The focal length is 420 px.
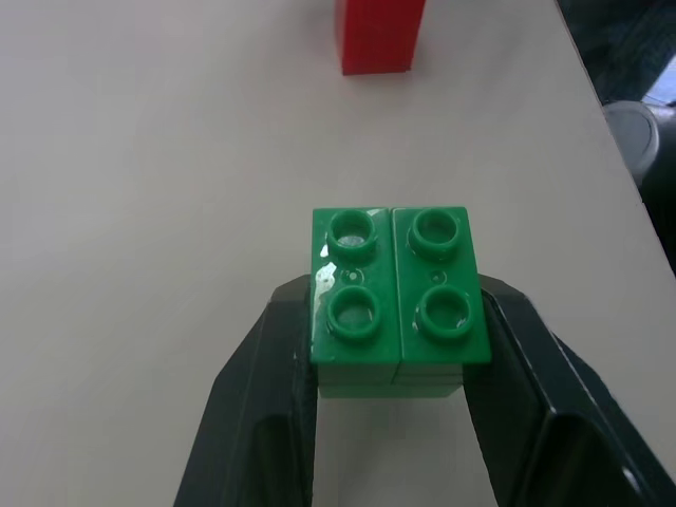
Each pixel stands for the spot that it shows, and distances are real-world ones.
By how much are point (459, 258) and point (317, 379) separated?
3.6cm

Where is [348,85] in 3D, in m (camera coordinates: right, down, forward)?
(0.004, -0.066, 0.161)

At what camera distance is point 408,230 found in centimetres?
8.2

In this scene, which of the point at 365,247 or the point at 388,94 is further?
the point at 388,94

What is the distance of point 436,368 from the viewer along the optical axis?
7.4 centimetres

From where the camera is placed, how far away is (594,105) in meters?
0.164

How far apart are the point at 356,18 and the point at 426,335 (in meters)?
0.130

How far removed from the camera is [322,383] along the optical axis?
82mm

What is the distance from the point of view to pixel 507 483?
68mm

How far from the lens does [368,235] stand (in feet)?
0.276

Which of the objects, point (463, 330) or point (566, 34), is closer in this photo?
point (463, 330)

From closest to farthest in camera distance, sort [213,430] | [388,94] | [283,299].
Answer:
[213,430]
[283,299]
[388,94]

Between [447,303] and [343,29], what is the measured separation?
0.126 meters

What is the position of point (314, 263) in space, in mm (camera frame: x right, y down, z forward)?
(-5, 2, 82)

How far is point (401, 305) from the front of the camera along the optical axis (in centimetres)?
7.6

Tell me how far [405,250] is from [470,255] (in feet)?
0.042

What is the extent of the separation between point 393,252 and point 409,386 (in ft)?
0.090

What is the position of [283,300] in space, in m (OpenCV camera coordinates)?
(-0.011, 0.009, 0.081)

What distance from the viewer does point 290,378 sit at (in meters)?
0.062

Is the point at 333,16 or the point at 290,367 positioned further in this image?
the point at 333,16

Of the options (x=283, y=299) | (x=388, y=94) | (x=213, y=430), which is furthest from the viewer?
(x=388, y=94)

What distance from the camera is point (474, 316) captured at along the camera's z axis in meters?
0.072
